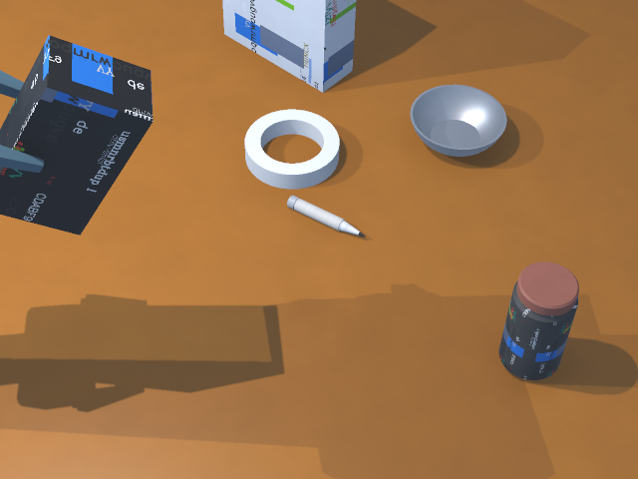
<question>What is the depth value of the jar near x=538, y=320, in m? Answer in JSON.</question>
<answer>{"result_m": 1.06}</answer>
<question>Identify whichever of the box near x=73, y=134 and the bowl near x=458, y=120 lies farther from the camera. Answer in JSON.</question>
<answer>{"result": "bowl"}</answer>
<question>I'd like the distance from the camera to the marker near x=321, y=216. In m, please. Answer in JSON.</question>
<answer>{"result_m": 1.27}</answer>
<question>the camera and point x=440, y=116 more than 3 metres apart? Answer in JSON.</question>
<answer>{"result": false}</answer>
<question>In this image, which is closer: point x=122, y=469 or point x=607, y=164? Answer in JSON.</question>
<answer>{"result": "point x=122, y=469"}</answer>
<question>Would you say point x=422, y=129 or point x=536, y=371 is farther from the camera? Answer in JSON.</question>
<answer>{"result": "point x=422, y=129"}</answer>
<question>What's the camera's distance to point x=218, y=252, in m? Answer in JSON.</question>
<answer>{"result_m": 1.24}</answer>
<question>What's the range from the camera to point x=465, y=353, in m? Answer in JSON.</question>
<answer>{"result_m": 1.16}</answer>
